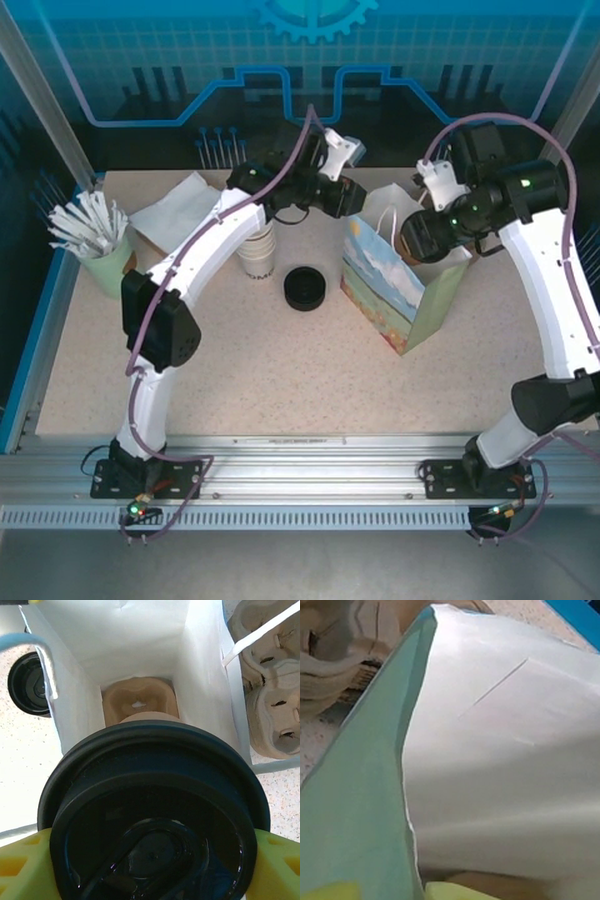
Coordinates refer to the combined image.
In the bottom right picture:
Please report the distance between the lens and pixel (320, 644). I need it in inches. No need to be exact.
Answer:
13 inches
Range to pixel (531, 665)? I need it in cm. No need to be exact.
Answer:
14 centimetres
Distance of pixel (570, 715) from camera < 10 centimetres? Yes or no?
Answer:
No
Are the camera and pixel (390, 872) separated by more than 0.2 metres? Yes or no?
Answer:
No
